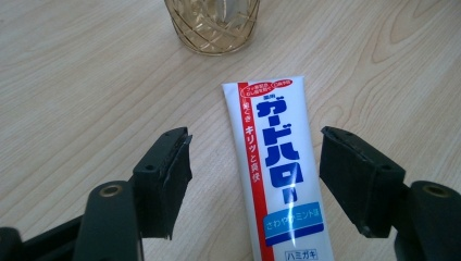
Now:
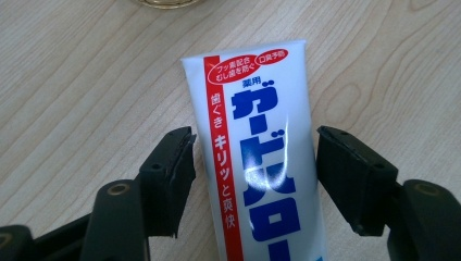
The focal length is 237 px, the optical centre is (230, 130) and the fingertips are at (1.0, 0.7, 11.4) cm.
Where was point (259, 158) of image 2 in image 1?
[275, 139]
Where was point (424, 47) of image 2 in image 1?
[384, 84]
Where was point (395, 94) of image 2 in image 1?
[367, 113]
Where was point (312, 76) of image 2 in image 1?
[309, 100]
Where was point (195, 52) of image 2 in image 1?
[230, 81]
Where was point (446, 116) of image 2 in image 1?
[404, 129]
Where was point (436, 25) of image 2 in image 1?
[391, 71]
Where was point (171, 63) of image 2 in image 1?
[212, 88]
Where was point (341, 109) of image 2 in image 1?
[331, 121]
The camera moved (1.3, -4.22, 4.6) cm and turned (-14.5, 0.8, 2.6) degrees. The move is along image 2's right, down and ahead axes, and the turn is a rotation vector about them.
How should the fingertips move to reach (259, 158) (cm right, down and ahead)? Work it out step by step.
In image 1: (275, 139)
Lens distortion: small
With the camera's turn undone = (275, 139) rotated by (14.5, -0.8, -2.6) degrees = (272, 76)
Shift in y = 76 - 158 = -82 px
Pixels from centre = 76 - 130 = -54 px
Depth = (focal length · move down - pixels from centre · move ahead) / shift = (237 · (-4.22) - (-54) · 4.6) / (-82) = (-1000.14 - (-248.4)) / (-82) = -751.74 / (-82) = 9.2 cm
Right of the camera = (x - centre x) · depth / focal length = (259 - 230) · 9.2 / 237 = 1.1 cm
Down from the camera = (y - centre y) · depth / focal length = (158 - 130) · 9.2 / 237 = 1.1 cm
From the fingertips = (right, down, depth) - fingertips = (1.1, 1.1, 9.2) - (1.0, 0.7, 11.4) = (0.1, 0.4, -2.2) cm
Between the fingers? yes
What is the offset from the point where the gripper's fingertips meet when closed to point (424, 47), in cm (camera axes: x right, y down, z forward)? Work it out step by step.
In image 1: (384, 84)
Lens distortion: small
With the camera's turn undone = (384, 84) rotated by (14.5, -0.8, -2.6) degrees = (389, 10)
Shift in y = 10 - 47 = -37 px
Pixels from centre = 10 - 130 = -120 px
Depth = (focal length · move down - pixels from centre · move ahead) / shift = (237 · (-4.22) - (-120) · 4.6) / (-37) = (-1000.14 - (-552)) / (-37) = -448.14 / (-37) = 12.1 cm
Right of the camera = (x - centre x) · depth / focal length = (424 - 230) · 12.1 / 237 = 9.9 cm
Down from the camera = (y - centre y) · depth / focal length = (47 - 130) · 12.1 / 237 = -4.2 cm
From the fingertips = (right, down, depth) - fingertips = (9.9, -4.2, 12.1) - (1.0, 0.7, 11.4) = (8.9, -4.9, 0.7) cm
Between the fingers? no
